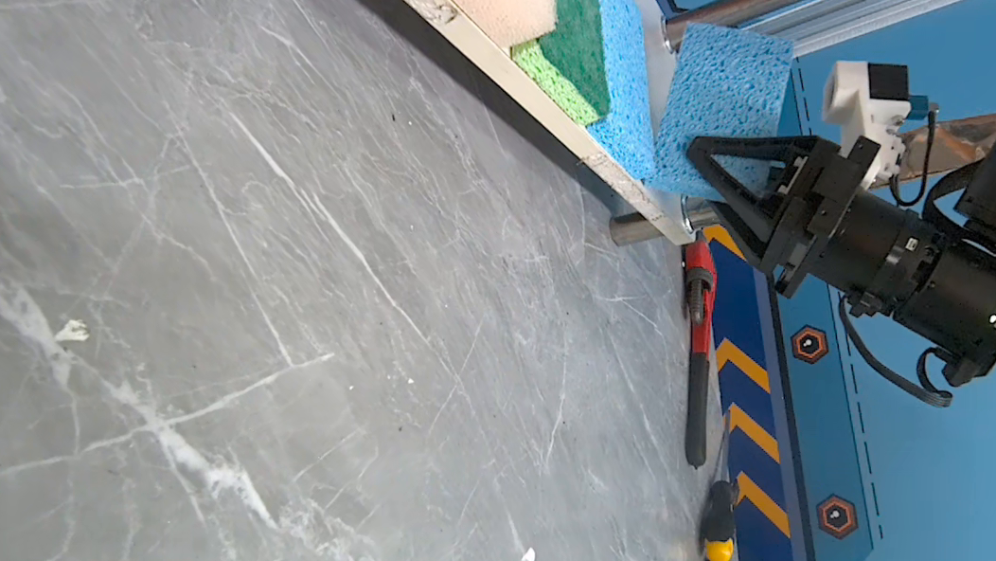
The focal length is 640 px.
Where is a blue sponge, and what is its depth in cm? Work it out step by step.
Pixel: (730, 83)
Opposite edges: (668, 101), (777, 127)
Size in the image = √((777 − 668)² + (127 − 101)²) = 112 px
True size ≈ 7.4 cm
Depth = focal length × true size / size in the image = 640 × 7.4 / 112 = 42.3 cm
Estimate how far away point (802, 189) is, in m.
0.383
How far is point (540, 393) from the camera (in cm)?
37.8
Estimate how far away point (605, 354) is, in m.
0.475
